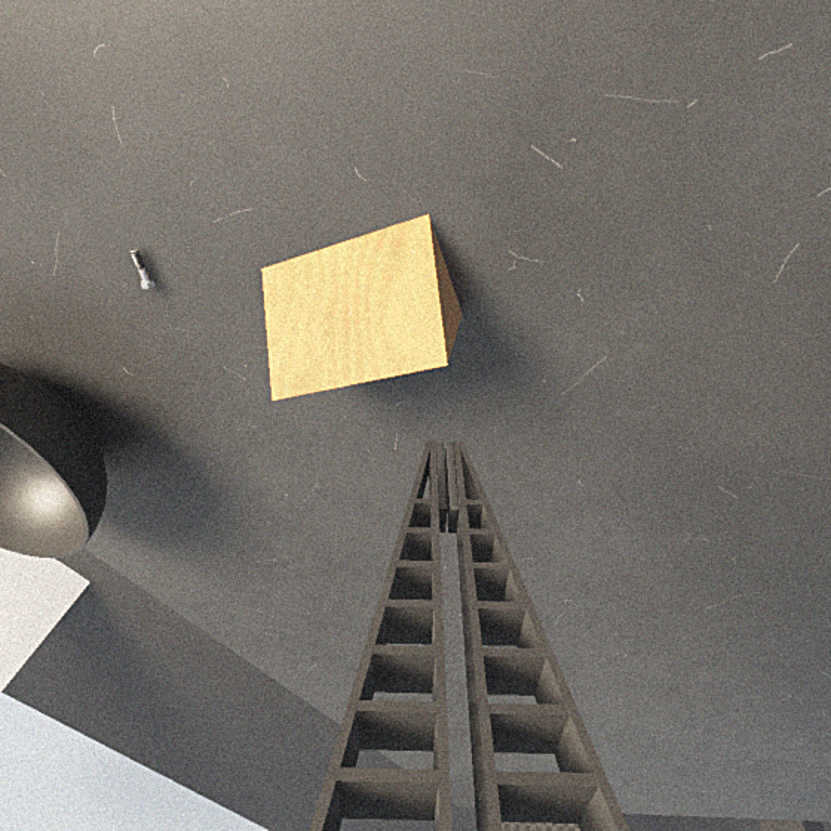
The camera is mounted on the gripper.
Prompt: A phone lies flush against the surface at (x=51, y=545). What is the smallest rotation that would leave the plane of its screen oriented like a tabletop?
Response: Around 82°

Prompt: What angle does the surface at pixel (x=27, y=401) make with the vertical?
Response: Around 23°

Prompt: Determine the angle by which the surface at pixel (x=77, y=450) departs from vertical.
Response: Around 22°

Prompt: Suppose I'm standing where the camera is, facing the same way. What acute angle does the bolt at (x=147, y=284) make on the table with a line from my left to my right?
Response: Around 86°

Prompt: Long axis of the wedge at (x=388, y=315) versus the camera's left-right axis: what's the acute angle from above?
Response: Around 21°

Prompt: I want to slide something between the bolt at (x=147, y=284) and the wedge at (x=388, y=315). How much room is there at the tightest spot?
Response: Around 61mm

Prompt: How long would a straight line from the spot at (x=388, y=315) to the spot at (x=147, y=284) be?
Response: Around 132mm

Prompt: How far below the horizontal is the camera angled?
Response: Around 49°

